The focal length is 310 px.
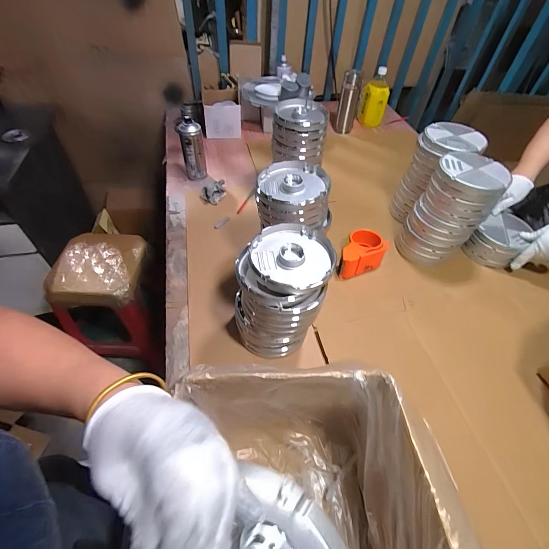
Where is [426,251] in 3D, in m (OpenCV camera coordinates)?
(0.352, -0.053, 0.709)

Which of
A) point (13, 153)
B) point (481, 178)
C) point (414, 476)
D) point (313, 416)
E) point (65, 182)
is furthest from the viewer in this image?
point (65, 182)

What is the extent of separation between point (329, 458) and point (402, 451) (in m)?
0.16

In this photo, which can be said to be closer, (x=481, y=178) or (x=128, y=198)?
(x=481, y=178)

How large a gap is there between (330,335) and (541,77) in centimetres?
175.4

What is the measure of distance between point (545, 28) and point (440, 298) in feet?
4.78

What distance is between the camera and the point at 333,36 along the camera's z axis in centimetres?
123.2

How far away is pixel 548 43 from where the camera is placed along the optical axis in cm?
132.5

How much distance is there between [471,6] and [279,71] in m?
0.82

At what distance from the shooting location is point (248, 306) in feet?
1.67

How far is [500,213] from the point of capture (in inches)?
30.10

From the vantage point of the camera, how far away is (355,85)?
1.05 metres

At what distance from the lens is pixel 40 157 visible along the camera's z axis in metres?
1.07

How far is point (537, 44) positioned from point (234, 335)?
1.79m

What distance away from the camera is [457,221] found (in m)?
0.65

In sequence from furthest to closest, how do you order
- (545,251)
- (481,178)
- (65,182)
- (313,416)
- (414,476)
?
1. (65,182)
2. (545,251)
3. (481,178)
4. (313,416)
5. (414,476)

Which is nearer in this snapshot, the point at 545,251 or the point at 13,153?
the point at 545,251

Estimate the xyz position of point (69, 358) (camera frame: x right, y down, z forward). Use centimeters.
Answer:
(-17.8, 7.3, 26.6)

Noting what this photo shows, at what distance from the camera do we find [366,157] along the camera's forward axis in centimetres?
111.8

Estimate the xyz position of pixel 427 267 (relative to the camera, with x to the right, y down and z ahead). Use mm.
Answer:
(368, -18, 737)

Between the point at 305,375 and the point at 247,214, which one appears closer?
the point at 305,375

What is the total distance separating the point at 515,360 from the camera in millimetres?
583

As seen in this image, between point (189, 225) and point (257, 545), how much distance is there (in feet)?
2.31
